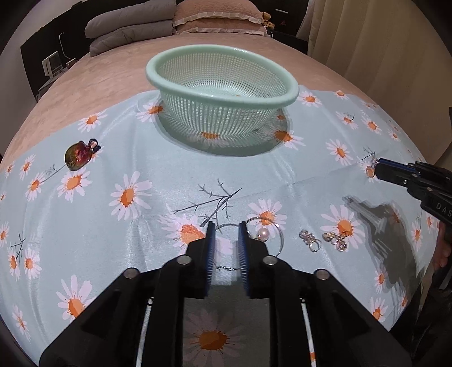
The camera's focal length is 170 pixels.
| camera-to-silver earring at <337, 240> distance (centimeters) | 15.6 |
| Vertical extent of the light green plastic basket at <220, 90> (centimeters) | 7.9 |
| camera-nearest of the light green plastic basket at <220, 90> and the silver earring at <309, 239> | silver earring |
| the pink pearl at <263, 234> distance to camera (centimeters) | 15.6 |
